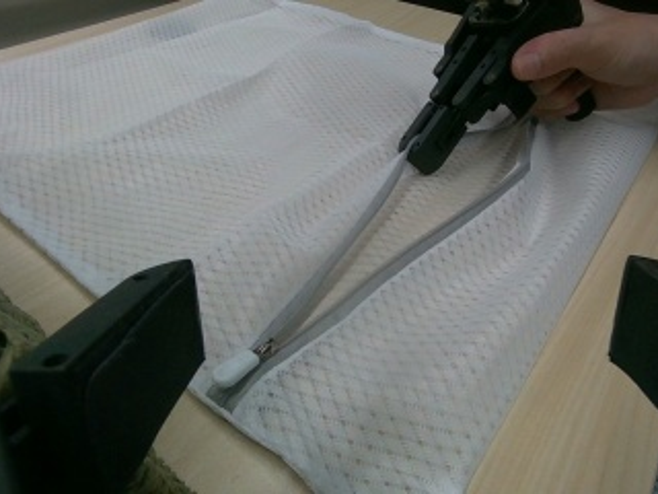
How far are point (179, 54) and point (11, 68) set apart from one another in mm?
142

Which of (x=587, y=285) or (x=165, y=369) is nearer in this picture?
(x=165, y=369)

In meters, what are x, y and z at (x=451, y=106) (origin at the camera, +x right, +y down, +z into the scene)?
(0.079, -0.091, 0.281)

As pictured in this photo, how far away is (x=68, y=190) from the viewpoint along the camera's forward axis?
288mm

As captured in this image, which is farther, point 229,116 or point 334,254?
point 229,116

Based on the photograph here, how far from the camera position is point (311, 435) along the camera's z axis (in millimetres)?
170

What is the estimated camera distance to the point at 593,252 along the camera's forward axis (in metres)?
0.241

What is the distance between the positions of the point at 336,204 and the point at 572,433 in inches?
6.63

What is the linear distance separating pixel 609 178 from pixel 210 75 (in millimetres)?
337

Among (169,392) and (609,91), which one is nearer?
(169,392)

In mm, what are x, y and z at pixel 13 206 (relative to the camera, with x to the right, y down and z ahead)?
(-186, -24, 277)

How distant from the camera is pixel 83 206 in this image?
0.912 ft

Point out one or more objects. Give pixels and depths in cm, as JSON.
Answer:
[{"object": "bag", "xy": [235, 155], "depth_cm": 31.8}]

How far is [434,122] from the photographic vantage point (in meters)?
0.271

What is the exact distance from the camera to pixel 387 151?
1.020 feet

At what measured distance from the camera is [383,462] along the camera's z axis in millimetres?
165

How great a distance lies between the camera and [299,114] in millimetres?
358
